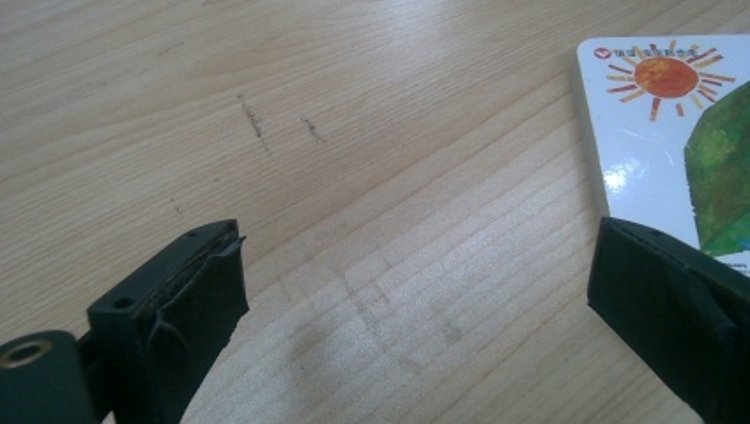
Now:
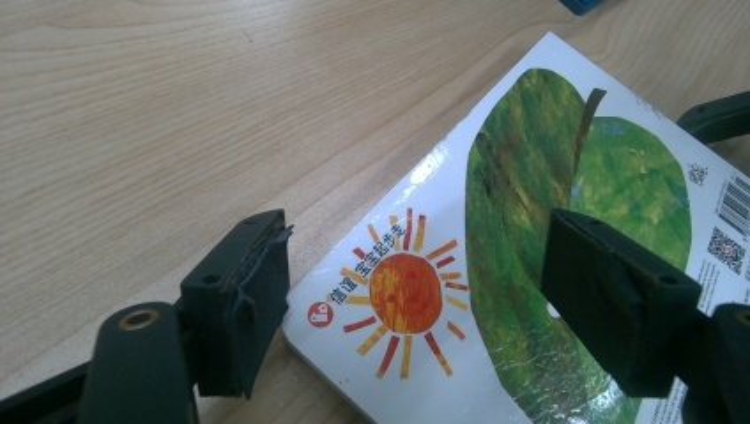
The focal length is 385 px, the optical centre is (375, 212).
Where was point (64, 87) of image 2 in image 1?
[371, 36]
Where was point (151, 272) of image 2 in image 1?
[441, 142]
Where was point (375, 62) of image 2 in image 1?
[596, 0]
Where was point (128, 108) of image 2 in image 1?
[411, 45]
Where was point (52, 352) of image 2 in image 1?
[388, 182]
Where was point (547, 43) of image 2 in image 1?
out of view
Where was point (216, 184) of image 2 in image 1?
[478, 89]
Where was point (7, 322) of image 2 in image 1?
[361, 164]
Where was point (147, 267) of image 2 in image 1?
[439, 138]
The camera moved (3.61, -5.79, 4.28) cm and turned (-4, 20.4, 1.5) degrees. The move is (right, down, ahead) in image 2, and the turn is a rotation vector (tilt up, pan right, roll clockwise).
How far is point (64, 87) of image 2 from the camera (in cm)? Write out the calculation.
In image 1: (371, 36)
Lens distortion: small
Without the rotation = (371, 36) rotated by (4, -20.4, -1.5) degrees = (219, -11)
Parallax in x = 219 - 64 = 155 px
Pixels from centre = 219 - 375 = -156 px
Depth = (focal length * move right - pixels from centre * move ahead) / parallax = (385 * 3.61 - (-156) * 4.28) / 155 = (1389.85 - (-667.68)) / 155 = 2057.53 / 155 = 13.3 cm
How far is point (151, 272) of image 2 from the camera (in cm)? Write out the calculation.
In image 1: (441, 142)
Lens distortion: small
Without the rotation = (441, 142) rotated by (4, -20.4, -1.5) degrees = (300, 113)
Parallax in y = 113 - 272 = -159 px
Pixels from centre = 113 - 212 = -99 px
Depth = (focal length * move down - pixels from centre * move ahead) / parallax = (385 * (-5.79) - (-99) * 4.28) / (-159) = (-2229.15 - (-423.72)) / (-159) = -1805.43 / (-159) = 11.4 cm
